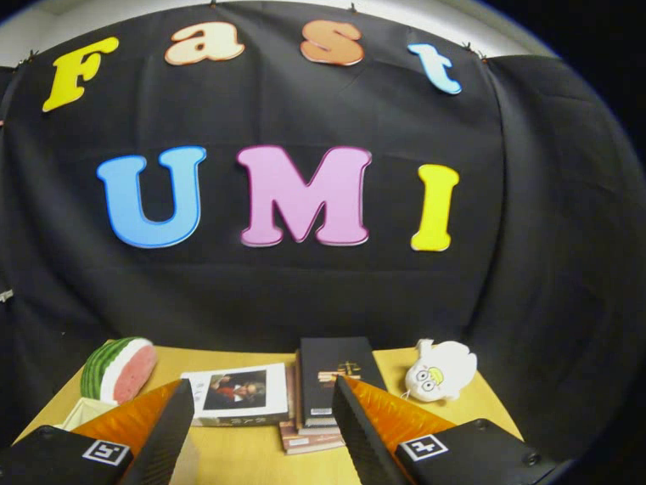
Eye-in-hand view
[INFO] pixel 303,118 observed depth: 28.3 inches.
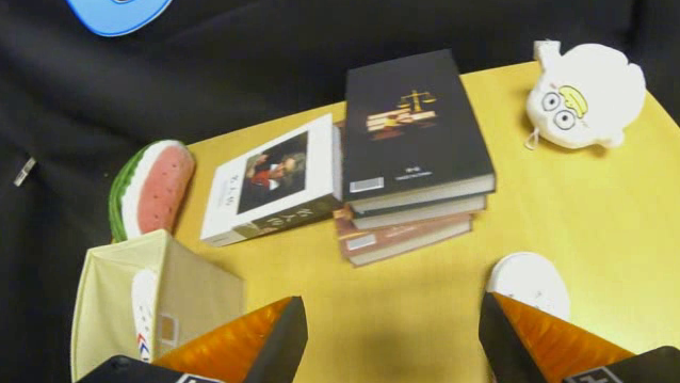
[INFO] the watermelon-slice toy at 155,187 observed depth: 24.8 inches.
